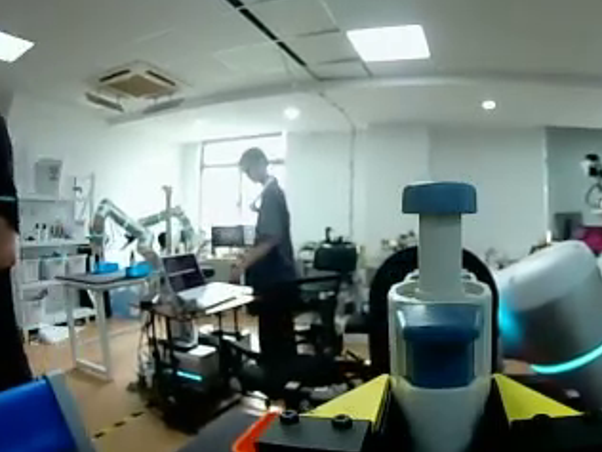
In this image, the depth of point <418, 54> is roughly 307.1 centimeters.
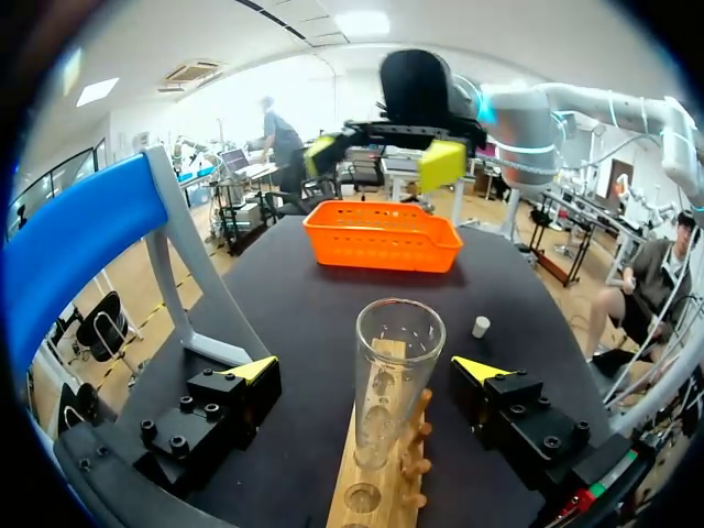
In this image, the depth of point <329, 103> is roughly 397.5 centimeters.
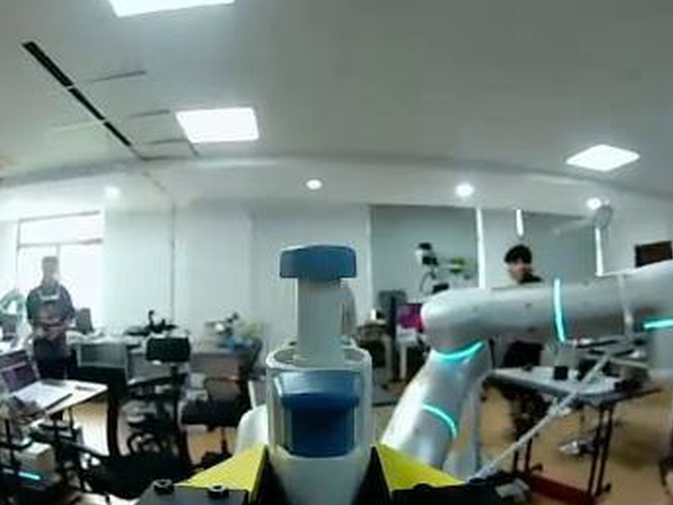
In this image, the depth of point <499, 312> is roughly 62.9 centimeters.
